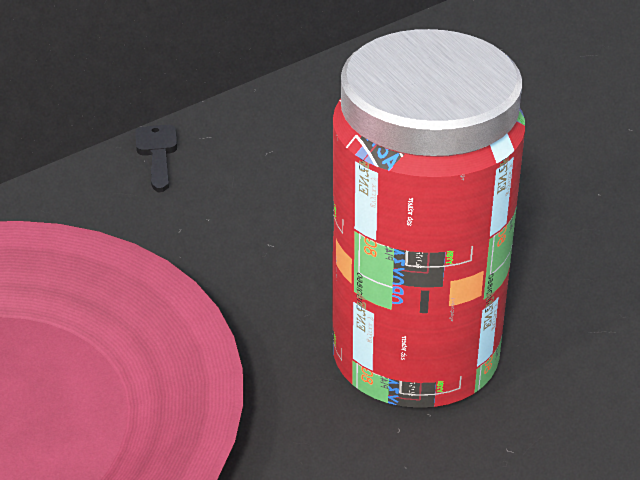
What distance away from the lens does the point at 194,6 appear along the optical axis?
3.745 feet

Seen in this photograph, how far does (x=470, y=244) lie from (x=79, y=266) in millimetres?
192

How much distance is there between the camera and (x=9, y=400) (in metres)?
0.543

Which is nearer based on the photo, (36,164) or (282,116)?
(282,116)

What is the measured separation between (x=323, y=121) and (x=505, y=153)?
0.792 feet

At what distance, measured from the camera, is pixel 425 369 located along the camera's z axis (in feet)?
1.715

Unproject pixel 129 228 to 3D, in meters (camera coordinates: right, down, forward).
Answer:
(-0.090, -0.005, 0.635)

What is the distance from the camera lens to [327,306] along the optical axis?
59.2 cm

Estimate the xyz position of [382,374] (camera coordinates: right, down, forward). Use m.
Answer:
(0.025, 0.053, 0.530)

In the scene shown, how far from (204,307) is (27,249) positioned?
9.3cm

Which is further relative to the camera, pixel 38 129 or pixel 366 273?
pixel 38 129

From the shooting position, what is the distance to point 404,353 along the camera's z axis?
518 mm

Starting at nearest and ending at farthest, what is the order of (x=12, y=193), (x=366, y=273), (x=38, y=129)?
(x=366, y=273) < (x=12, y=193) < (x=38, y=129)

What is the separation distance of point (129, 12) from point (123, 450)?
645 millimetres

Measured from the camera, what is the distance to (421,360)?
52.0 cm

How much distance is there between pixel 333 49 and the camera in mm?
758

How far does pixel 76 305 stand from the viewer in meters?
0.581

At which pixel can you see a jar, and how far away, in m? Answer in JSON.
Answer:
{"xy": [424, 214], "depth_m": 0.474}
